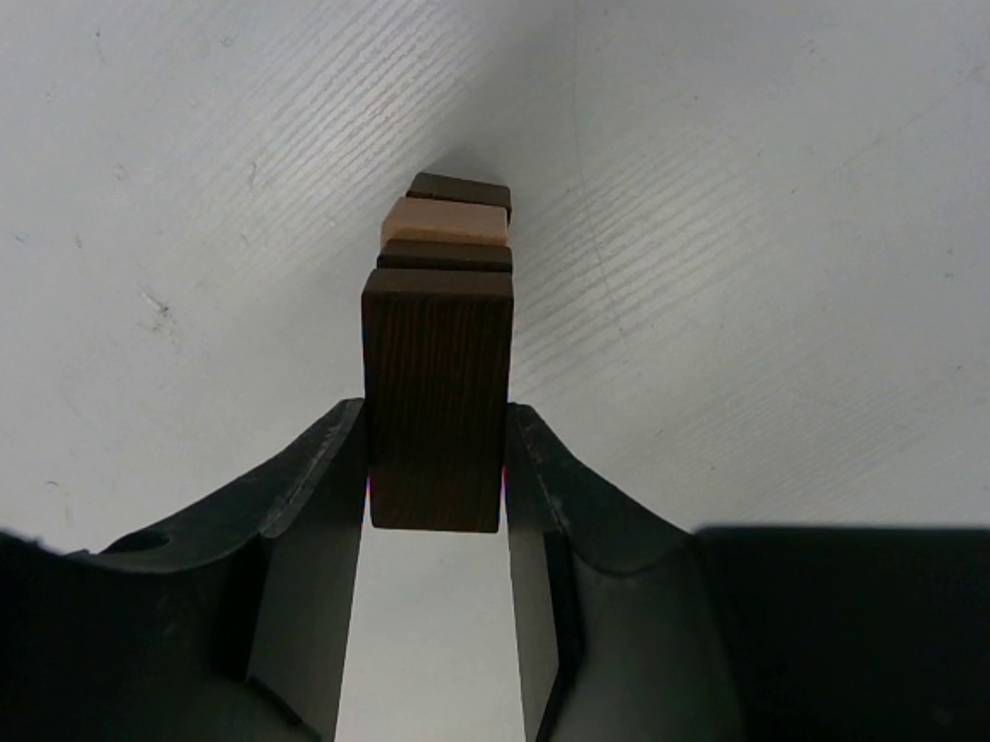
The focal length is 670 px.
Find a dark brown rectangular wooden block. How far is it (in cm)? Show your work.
Position in the image: (429, 185)
Endpoints: (413, 180), (511, 205)
Size in pixels = sqrt((511 - 413)^2 + (205 - 180)^2) = 101 px
Real size: about 3.0 cm
Depth = focal length * real size / size in pixels = 670 * 3.0 / 101 = 19.9 cm
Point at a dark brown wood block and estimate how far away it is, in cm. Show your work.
Position in the image: (437, 326)
Endpoints: (368, 398), (506, 402)
Size in pixels = sqrt((506 - 368)^2 + (402 - 398)^2) = 138 px
Real size: about 2.9 cm
Depth = focal length * real size / size in pixels = 670 * 2.9 / 138 = 14.1 cm
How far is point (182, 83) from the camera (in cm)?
20.2
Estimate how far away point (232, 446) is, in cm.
25.4
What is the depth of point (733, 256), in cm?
21.6
